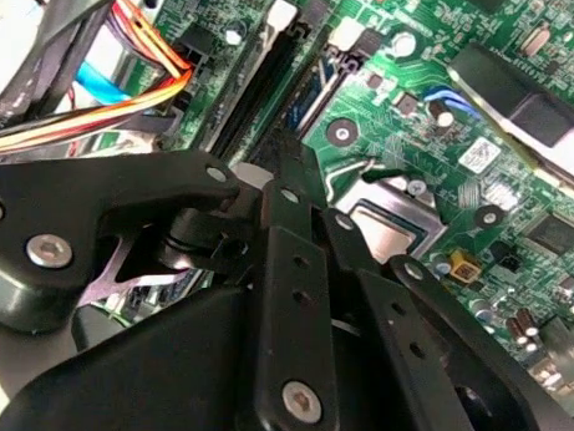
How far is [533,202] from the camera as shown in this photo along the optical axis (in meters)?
0.21

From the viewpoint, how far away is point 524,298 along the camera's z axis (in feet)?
0.79

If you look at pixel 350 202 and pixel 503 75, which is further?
pixel 350 202

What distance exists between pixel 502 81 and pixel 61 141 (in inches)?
4.68

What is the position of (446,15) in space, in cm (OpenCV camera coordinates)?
(5.3, -6.7, 16.7)

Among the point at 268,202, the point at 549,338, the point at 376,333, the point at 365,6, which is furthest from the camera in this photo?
the point at 549,338

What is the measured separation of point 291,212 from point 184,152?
0.03 metres

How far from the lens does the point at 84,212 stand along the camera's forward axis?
0.08m

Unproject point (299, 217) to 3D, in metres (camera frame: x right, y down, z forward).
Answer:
(0.003, 0.000, 0.122)

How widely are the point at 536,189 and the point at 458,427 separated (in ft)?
0.51

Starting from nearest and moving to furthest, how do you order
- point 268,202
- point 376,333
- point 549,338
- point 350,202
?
point 376,333
point 268,202
point 350,202
point 549,338

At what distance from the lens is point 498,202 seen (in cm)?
21.0

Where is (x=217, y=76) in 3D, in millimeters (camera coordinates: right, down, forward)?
(-25, -50, 175)

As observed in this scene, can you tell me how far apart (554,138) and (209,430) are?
9.9 centimetres

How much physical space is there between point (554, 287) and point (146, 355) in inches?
8.72

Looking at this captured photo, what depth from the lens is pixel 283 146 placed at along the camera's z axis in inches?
6.23

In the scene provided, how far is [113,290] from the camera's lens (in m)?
0.10

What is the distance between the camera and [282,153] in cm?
15.3

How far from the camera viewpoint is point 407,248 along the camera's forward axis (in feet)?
0.71

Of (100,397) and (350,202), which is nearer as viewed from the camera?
(100,397)

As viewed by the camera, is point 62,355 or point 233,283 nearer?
point 62,355

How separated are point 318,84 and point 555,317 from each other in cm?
16.9

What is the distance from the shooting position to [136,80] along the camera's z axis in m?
0.18
